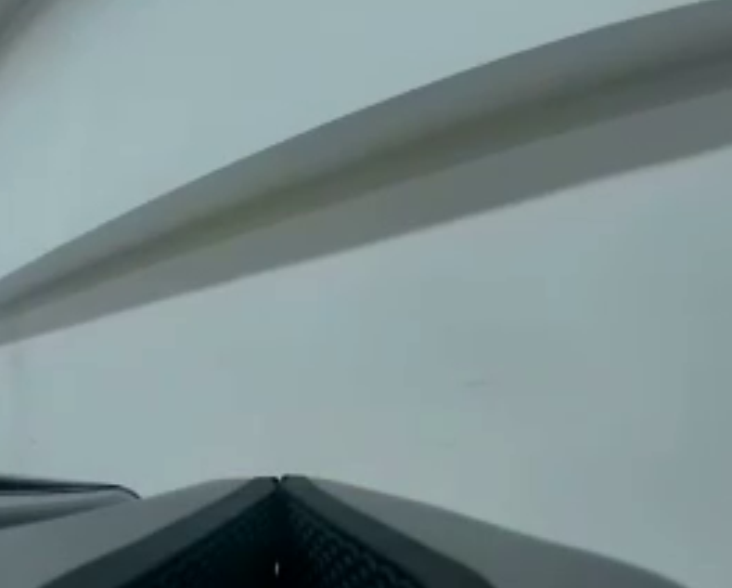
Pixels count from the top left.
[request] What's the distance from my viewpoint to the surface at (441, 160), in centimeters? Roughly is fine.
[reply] About 70 cm
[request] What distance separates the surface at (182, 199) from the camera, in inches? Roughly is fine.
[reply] About 29 in
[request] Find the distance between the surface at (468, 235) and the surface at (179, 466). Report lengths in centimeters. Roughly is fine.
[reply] About 71 cm
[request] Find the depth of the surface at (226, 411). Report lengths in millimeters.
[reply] About 764 mm
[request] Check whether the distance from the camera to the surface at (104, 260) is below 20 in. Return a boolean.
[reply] False
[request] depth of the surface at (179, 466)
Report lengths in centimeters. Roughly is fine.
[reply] About 78 cm
